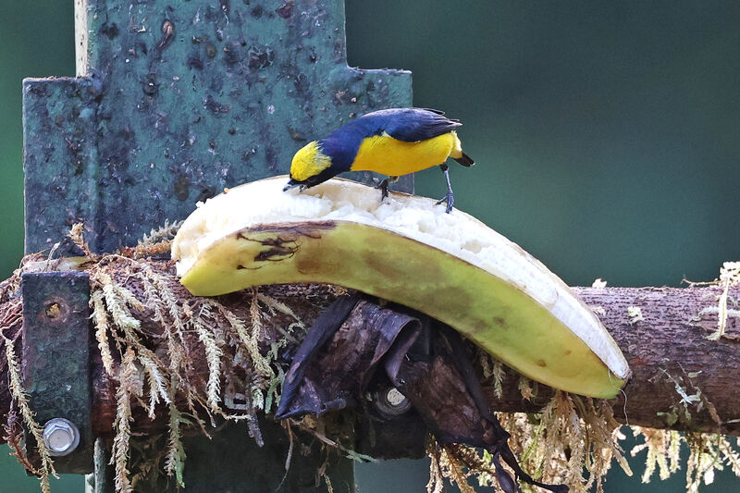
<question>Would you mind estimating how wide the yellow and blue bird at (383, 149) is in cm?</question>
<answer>4.1cm.</answer>
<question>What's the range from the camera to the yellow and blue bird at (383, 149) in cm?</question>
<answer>63.1cm.</answer>
